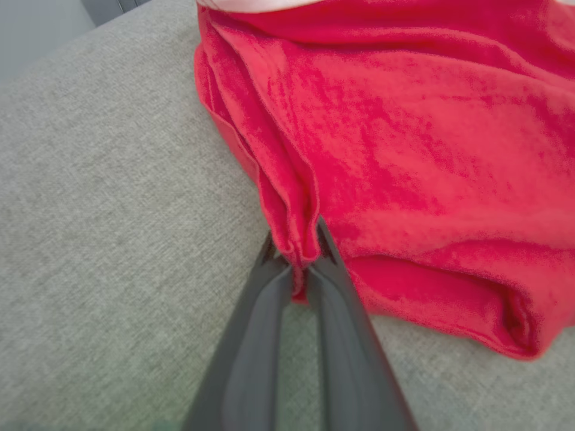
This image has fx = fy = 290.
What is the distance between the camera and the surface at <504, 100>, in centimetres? 13.5
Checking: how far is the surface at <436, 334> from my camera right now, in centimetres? 9.7
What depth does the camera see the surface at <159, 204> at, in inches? 4.4
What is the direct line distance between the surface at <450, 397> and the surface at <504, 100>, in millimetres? 131
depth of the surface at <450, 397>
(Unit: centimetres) 9.2
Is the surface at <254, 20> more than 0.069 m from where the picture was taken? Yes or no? yes
